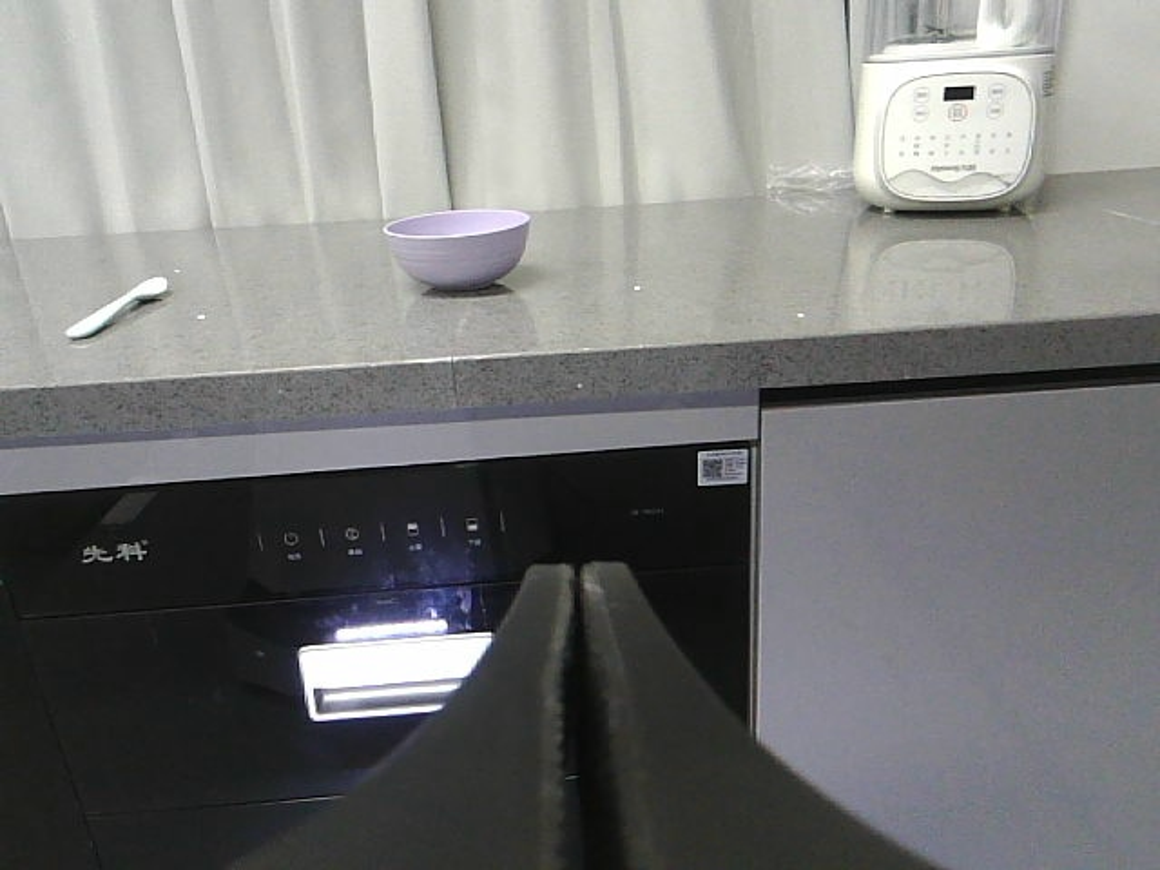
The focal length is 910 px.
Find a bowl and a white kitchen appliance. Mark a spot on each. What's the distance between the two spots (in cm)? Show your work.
Bowl: at (464, 249), depth ≈ 77.6 cm
White kitchen appliance: at (956, 89), depth ≈ 95.4 cm
Offset across the image ≈ 52.4 cm
Depth offset = 95.4 − 77.6 = 17.8 cm
Distance = √(offset across the image² + depth offset²) = √(52.4² + 17.8²) = 55.3 cm
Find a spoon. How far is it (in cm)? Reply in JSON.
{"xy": [151, 289], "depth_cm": 86.1}
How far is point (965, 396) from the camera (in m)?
0.683
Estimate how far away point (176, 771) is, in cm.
79.6
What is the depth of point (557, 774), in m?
0.075
